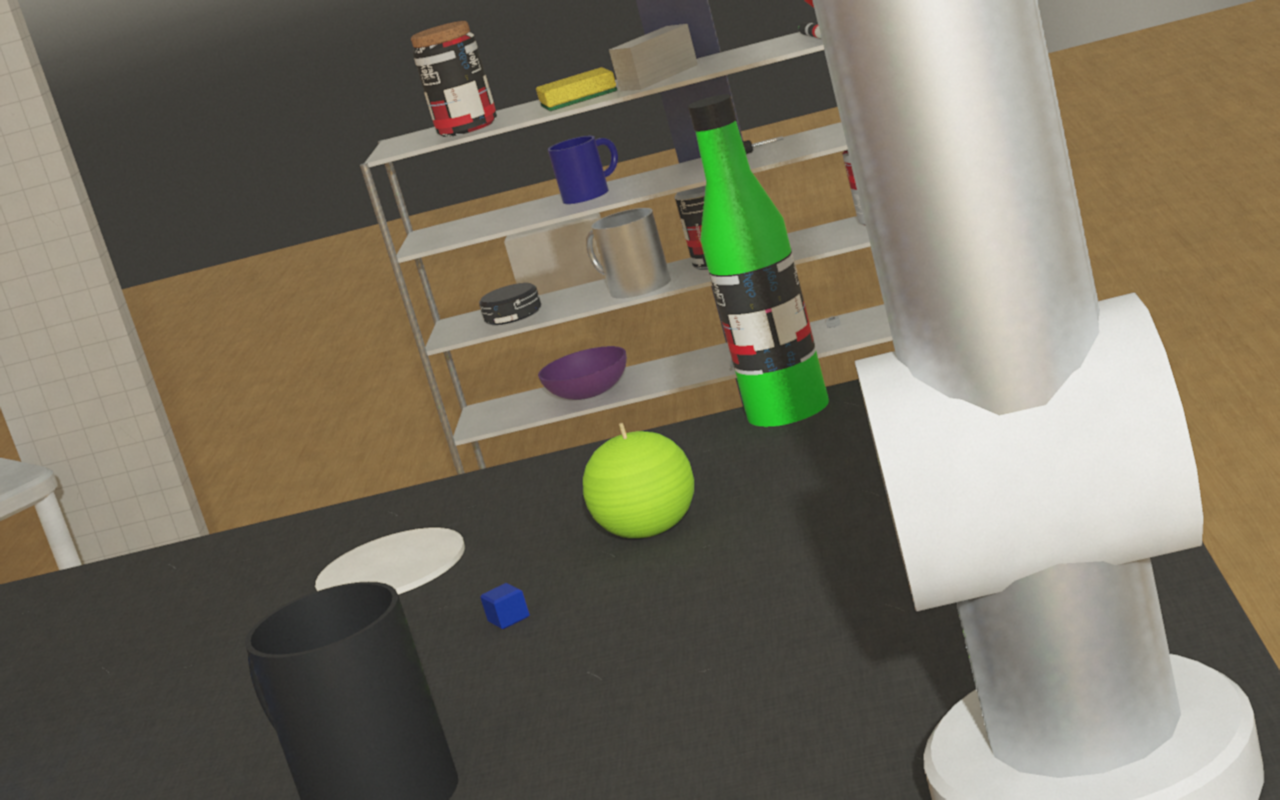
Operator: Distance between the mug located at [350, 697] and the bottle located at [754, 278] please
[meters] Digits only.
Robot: 0.51
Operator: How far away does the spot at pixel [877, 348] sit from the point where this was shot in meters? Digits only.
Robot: 3.63
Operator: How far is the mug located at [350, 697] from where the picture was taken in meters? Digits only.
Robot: 0.98
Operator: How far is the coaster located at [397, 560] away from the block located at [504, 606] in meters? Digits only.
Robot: 0.17
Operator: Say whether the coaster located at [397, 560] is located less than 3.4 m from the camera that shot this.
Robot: yes
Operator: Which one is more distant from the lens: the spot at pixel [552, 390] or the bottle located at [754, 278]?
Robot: spot at pixel [552, 390]
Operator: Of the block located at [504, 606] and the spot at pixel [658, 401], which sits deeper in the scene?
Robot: spot at pixel [658, 401]
